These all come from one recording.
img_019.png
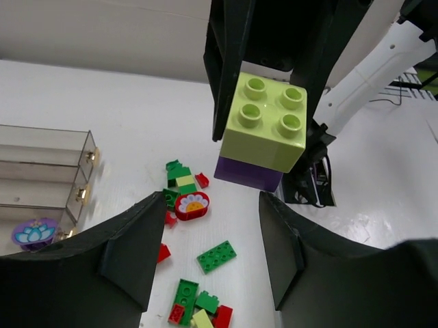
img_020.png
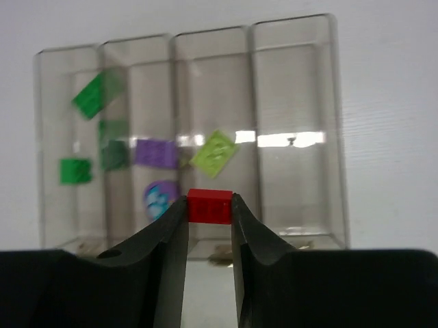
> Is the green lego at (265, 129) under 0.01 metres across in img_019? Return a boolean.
False
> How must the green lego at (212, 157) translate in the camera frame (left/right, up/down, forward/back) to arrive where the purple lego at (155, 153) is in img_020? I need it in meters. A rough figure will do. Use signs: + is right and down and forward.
-0.07, -0.01, 0.01
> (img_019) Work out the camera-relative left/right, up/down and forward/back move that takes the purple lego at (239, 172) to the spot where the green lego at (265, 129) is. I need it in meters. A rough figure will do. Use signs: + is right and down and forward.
0.01, -0.02, -0.02
